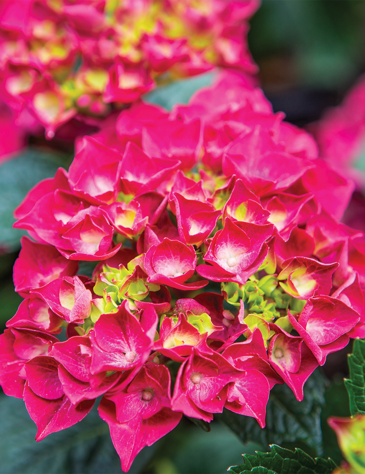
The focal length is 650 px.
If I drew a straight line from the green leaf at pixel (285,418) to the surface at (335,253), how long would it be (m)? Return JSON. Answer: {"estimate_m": 0.081}
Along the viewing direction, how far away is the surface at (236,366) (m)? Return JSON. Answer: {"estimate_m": 0.242}
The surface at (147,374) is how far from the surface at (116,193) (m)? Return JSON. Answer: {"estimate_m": 0.078}
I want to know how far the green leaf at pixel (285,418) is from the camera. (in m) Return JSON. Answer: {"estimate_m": 0.298}
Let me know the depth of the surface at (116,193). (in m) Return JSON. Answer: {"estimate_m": 0.273}
